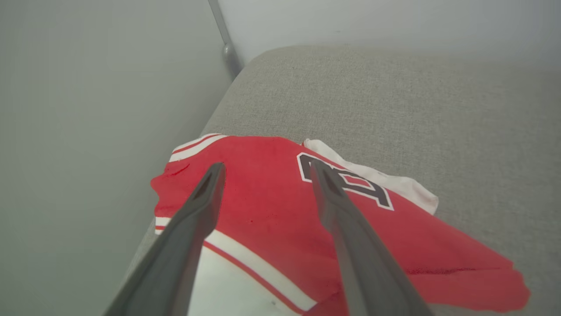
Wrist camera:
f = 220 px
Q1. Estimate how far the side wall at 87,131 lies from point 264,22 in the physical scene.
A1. Around 41.4 centimetres.

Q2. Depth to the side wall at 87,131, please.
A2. Around 30.6 centimetres.

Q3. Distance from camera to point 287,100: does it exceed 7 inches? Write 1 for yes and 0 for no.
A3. 1

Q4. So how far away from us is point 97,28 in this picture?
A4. Around 28.5 centimetres.

